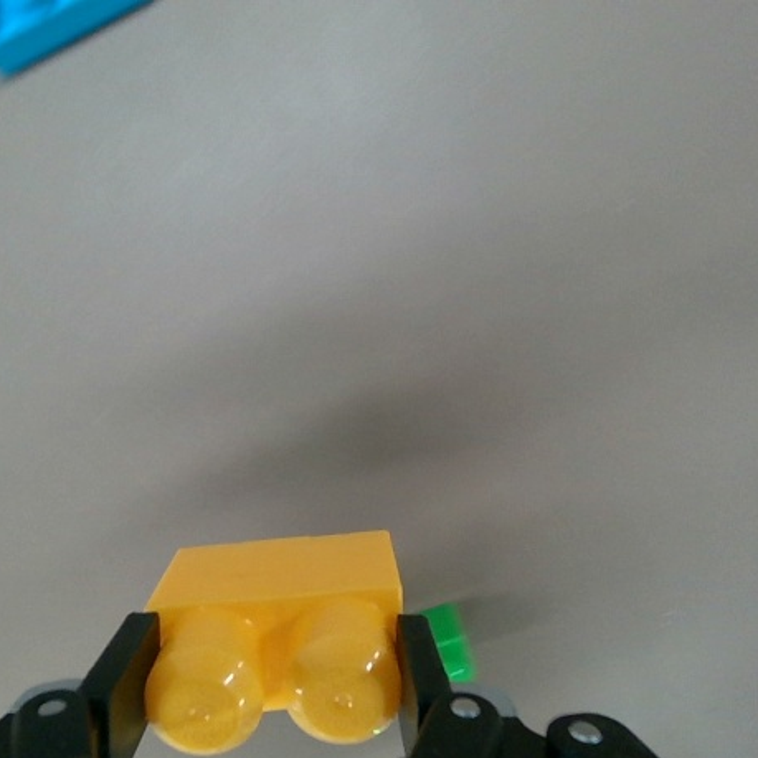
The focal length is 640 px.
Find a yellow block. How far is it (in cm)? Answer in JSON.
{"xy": [273, 623], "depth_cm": 14.9}
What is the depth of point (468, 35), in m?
0.328
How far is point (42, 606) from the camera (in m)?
0.424
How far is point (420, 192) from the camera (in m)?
0.350
